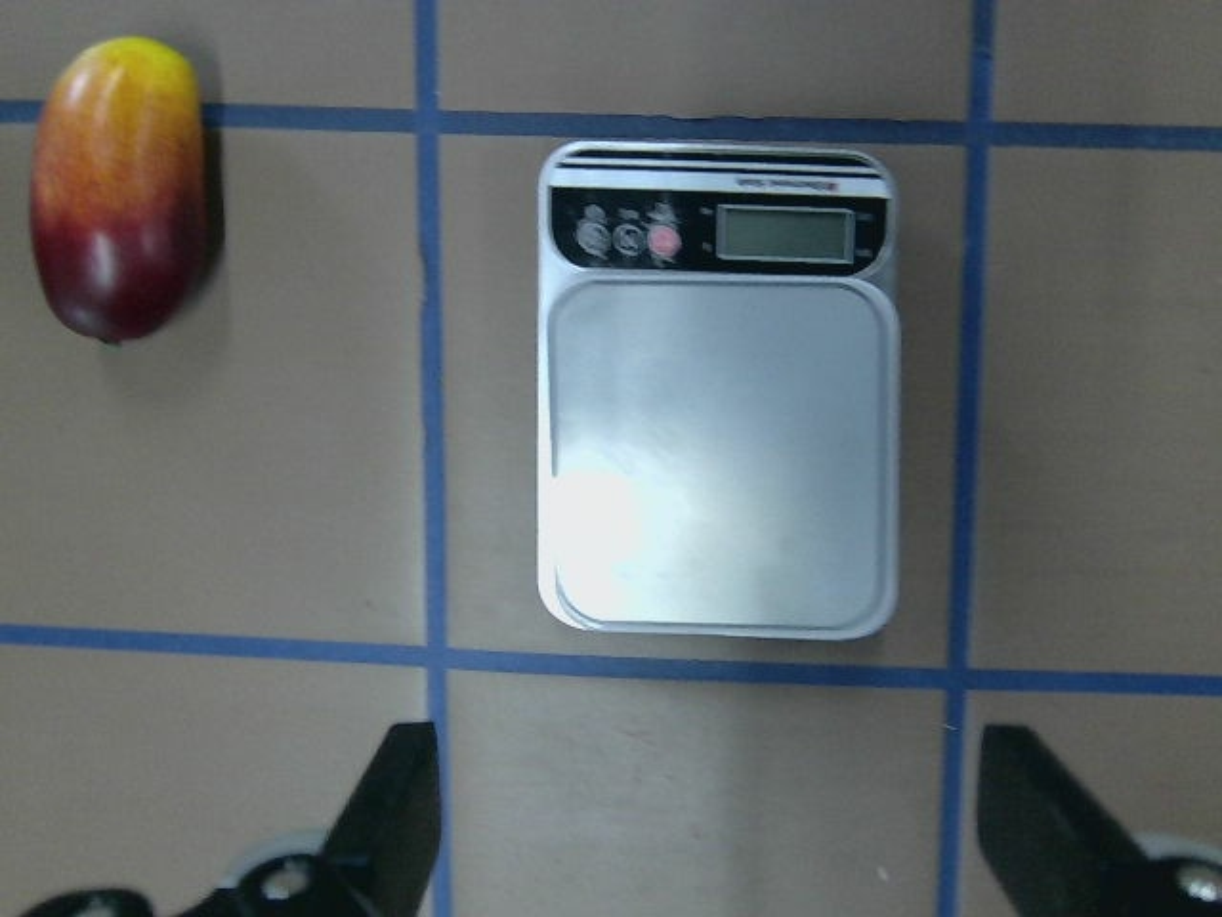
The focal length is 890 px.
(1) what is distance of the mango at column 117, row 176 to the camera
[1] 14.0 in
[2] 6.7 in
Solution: 1
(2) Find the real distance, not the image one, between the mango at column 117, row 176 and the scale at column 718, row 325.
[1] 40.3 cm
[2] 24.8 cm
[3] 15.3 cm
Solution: 2
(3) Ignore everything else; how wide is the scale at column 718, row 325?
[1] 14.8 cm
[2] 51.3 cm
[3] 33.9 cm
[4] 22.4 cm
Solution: 1
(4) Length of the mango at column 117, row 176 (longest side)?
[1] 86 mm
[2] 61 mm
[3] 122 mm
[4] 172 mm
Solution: 3
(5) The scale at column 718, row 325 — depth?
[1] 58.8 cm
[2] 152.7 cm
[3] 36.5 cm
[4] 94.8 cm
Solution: 3
